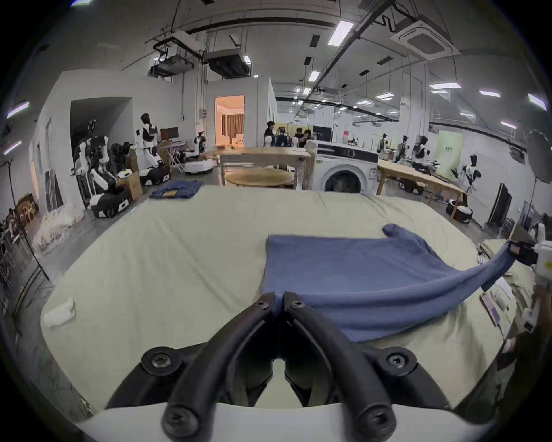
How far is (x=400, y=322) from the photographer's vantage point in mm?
185

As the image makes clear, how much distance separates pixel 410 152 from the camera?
3.589 m

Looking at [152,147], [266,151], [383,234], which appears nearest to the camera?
[383,234]

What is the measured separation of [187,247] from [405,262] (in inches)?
26.88

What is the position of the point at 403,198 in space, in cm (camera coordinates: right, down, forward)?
(283.5, -52.1, 290.8)

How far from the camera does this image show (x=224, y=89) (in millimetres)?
4529

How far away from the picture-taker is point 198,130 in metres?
4.815

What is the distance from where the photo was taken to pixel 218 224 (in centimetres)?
56.9

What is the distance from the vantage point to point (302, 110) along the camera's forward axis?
629.5 centimetres

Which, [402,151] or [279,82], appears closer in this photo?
[402,151]

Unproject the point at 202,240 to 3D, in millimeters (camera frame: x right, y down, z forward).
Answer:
(-230, 59, 478)

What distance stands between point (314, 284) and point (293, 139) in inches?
102.10

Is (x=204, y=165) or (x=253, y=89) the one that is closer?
(x=204, y=165)

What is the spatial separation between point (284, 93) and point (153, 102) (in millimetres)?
5669

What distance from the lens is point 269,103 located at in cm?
521.9

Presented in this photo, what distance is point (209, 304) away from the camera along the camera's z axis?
0.968 feet

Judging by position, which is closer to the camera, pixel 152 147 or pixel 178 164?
pixel 152 147

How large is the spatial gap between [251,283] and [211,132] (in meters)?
6.574

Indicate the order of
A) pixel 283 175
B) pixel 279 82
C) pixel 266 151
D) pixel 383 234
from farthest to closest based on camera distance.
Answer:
pixel 279 82 > pixel 283 175 > pixel 266 151 > pixel 383 234

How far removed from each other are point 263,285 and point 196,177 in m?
3.559

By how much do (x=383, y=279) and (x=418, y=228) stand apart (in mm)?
498

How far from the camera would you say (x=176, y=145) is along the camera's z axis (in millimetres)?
3539

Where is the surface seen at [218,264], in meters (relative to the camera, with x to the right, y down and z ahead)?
(-0.148, 0.112, 0.397)
